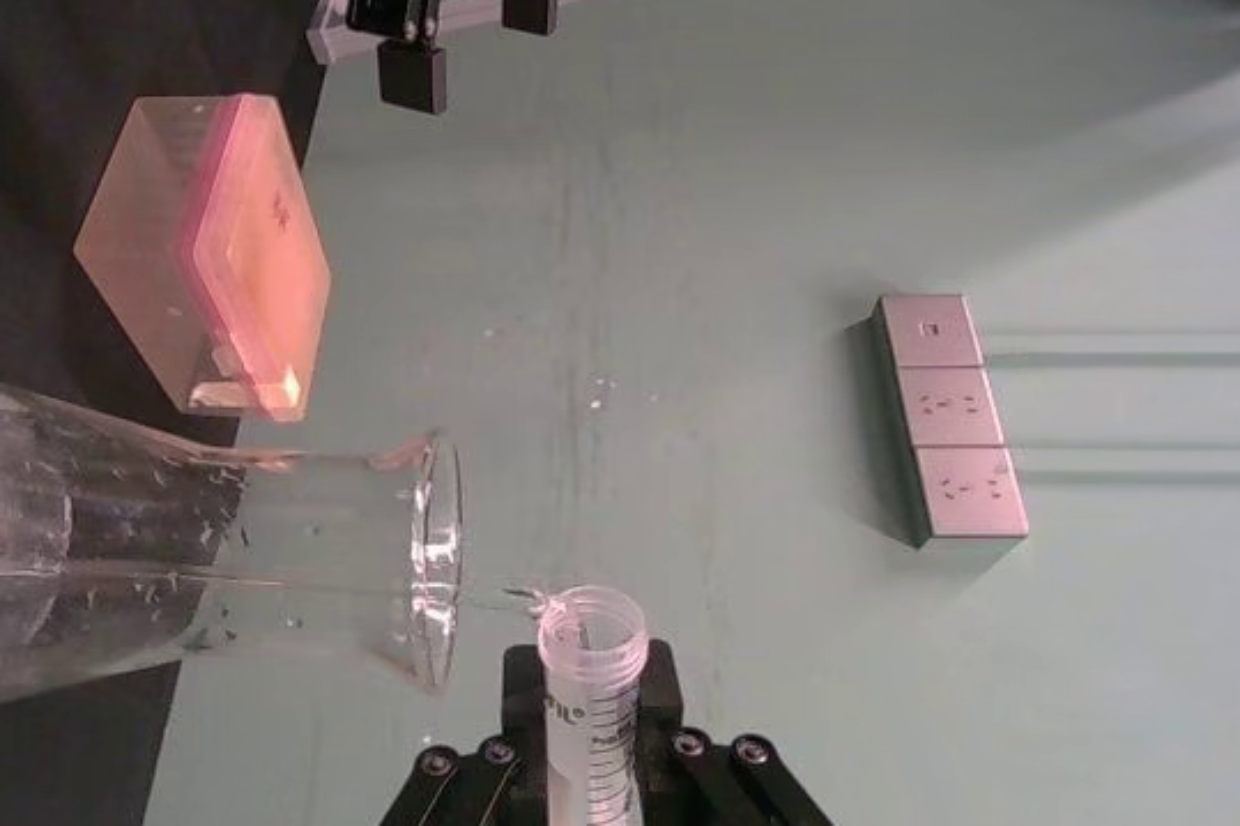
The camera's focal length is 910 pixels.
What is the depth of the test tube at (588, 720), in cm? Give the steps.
True span: about 1.4 cm
Edges: (546, 720), (633, 720)
Span in the image = 633 - 546 = 87 px
Distance from the camera = focal length * true span / span in the image = 910 * 1.4 / 87 = 14.6 cm
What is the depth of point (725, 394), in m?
0.876
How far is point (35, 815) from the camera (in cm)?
30.5
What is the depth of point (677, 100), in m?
1.089
